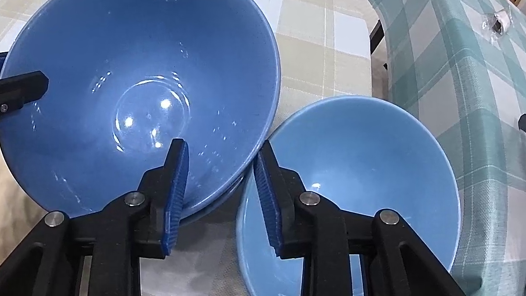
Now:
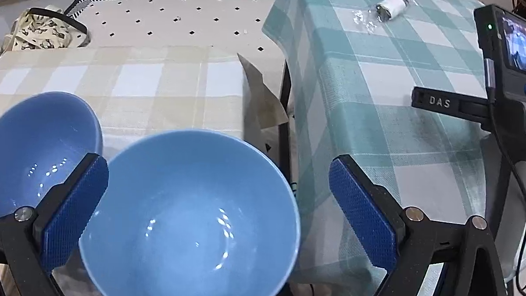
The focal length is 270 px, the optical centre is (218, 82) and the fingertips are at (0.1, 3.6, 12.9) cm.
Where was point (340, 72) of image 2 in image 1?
[478, 75]
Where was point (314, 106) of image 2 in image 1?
[437, 95]
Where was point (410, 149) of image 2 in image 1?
[516, 172]
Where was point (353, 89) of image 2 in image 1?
[487, 97]
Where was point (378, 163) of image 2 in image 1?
[501, 179]
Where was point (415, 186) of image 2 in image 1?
[514, 208]
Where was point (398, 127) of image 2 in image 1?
[511, 148]
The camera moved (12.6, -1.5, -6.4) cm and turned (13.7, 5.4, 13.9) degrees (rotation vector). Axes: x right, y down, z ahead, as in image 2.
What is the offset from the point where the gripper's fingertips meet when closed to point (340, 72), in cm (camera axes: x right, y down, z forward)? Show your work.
Same point in image 1: (478, 75)
Lens distortion: too large to triangulate
Estimated depth ≈ 28.6 cm
Right of the camera ≈ 13.8 cm
Down from the camera ≈ -1.1 cm
From the fingertips = (right, down, depth) − fingertips = (13.8, -1.1, 28.6) − (0.1, 3.6, 12.9) = (13.7, -4.7, 15.7) cm
Would closing now pinch that exact spot? no
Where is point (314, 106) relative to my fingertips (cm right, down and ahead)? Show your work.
Same point in image 1: (437, 95)
Lens distortion: too large to triangulate
Estimated depth ≈ 33.8 cm
Right of the camera ≈ 12.6 cm
Down from the camera ≈ 3.2 cm
From the fingertips = (right, down, depth) − fingertips = (12.6, 3.2, 33.8) − (0.1, 3.6, 12.9) = (12.5, -0.4, 20.9) cm
Would closing now pinch that exact spot? no
